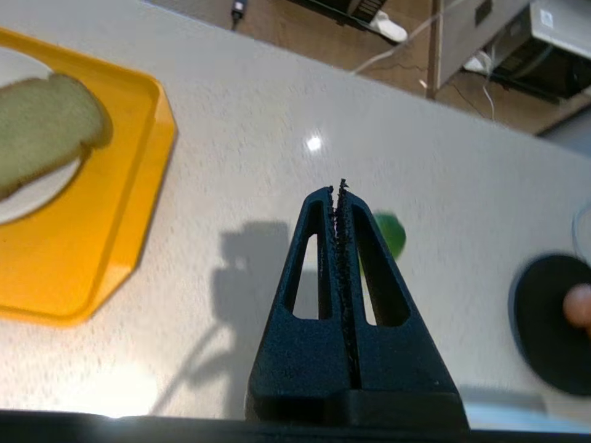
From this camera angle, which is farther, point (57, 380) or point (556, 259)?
point (556, 259)

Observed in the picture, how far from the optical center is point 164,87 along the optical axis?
475 mm

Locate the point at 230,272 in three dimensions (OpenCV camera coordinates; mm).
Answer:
(-69, 55, 417)

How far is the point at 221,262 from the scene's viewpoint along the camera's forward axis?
419 mm

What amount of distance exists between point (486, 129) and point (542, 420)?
0.42 m

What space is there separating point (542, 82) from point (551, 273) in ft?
4.46

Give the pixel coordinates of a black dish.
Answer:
(558, 332)

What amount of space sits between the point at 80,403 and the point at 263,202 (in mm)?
266

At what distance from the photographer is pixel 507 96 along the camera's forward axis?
5.475 ft

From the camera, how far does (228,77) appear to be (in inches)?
19.85

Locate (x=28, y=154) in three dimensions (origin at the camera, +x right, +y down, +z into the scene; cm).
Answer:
(-25.8, -6.5, 37.5)

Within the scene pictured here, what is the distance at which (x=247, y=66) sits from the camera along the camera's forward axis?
519 mm

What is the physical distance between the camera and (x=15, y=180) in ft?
1.21

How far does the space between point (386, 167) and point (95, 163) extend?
35.8 cm

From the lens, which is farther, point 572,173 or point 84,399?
point 572,173

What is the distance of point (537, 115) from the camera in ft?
5.52

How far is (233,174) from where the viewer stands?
462mm

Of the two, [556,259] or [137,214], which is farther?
[556,259]
